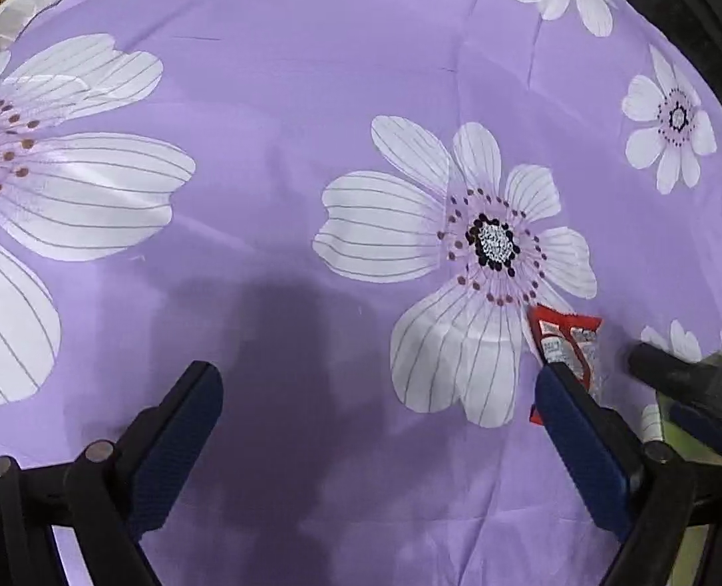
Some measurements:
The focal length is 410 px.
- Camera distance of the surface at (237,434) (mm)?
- Approx. 145 millimeters.
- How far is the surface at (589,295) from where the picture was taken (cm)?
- Approx. 29.7 centimeters.
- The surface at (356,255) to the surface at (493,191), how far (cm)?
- Approx. 14.9 centimeters.
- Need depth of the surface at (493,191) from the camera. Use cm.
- Approx. 29.9 centimeters.
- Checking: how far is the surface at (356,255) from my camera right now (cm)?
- Approx. 21.0 centimeters.
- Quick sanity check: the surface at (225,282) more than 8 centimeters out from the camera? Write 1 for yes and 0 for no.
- 1
